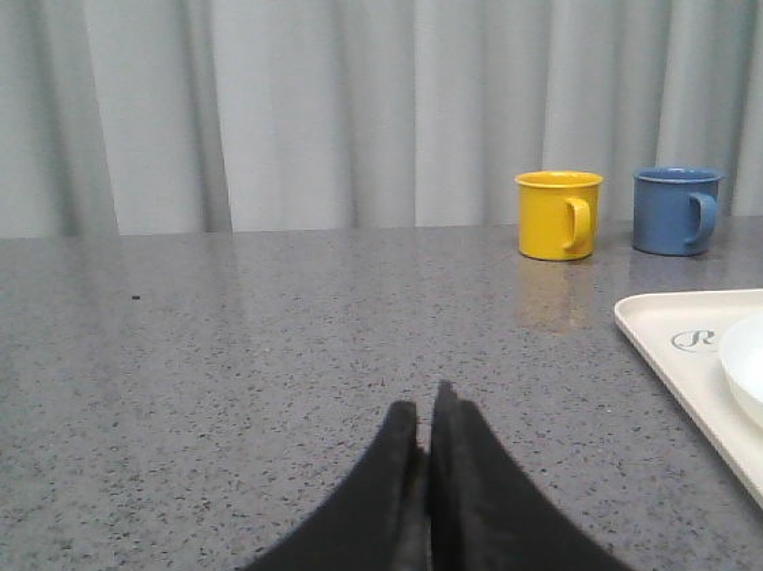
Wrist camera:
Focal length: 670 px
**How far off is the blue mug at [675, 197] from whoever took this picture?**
Roughly 56.1 centimeters

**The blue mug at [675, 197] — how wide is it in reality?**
Roughly 7.2 centimeters

